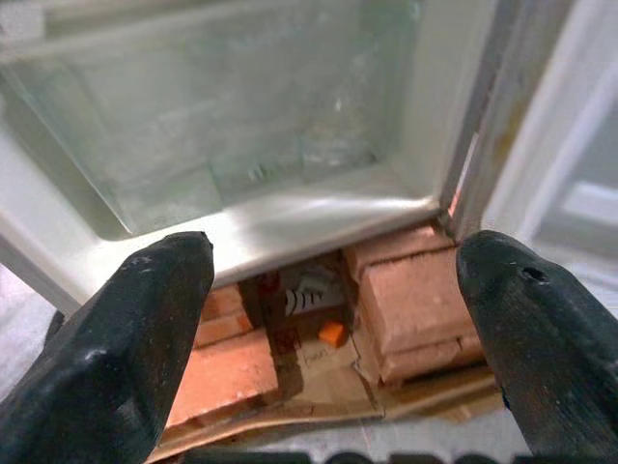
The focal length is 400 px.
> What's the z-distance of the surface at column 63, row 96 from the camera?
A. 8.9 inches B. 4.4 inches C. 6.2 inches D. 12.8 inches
D
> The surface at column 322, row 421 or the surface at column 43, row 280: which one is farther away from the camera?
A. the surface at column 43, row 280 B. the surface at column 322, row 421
B
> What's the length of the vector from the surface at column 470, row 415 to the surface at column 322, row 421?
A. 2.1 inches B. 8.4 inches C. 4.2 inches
B
